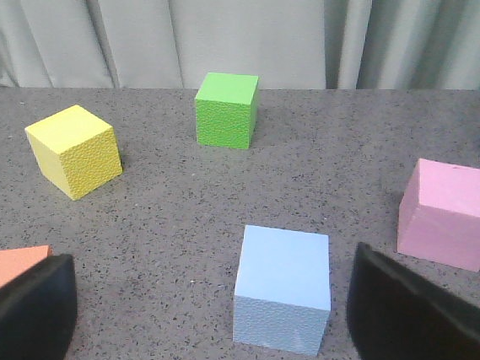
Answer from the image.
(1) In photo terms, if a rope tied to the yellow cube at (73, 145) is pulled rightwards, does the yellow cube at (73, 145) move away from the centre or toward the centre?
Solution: toward the centre
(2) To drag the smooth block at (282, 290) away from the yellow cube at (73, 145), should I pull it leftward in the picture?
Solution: no
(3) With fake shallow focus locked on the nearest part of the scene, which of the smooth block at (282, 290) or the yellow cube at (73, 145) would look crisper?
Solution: the smooth block
